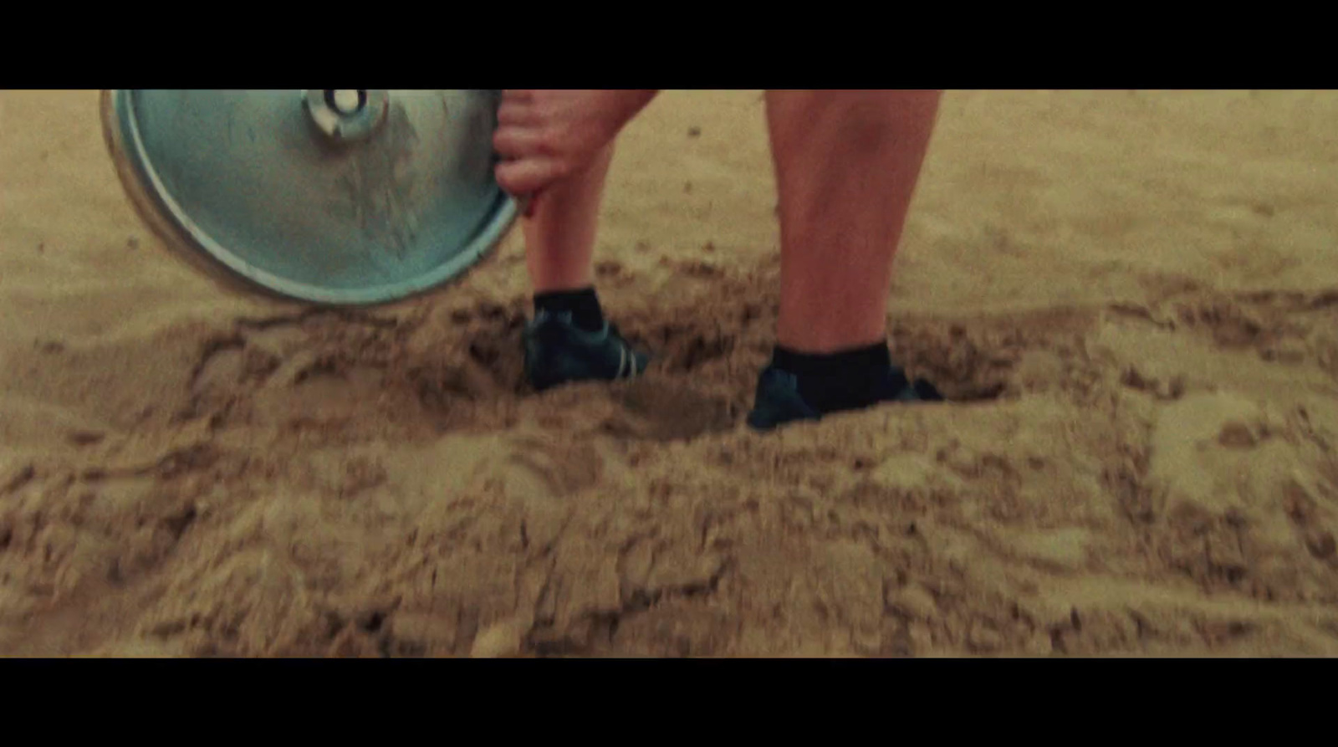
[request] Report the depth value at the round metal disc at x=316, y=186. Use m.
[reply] about 1.74 m
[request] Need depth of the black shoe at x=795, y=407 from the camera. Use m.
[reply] about 1.82 m
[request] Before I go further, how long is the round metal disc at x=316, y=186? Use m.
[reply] about 0.40 m
